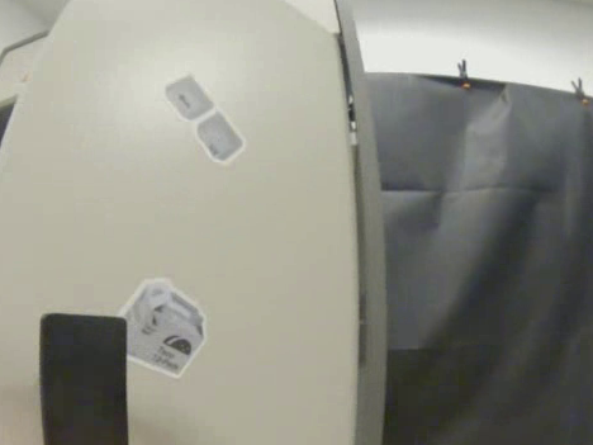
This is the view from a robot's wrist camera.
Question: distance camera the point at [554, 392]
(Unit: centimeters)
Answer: roughly 70.1 centimeters

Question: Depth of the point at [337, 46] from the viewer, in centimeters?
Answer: roughly 37.5 centimeters

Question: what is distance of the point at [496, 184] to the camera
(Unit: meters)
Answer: roughly 0.912 meters

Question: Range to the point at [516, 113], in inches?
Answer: roughly 39.6 inches

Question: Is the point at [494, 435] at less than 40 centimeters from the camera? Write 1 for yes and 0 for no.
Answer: 0

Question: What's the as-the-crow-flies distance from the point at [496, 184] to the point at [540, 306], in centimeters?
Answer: roughly 34.0 centimeters

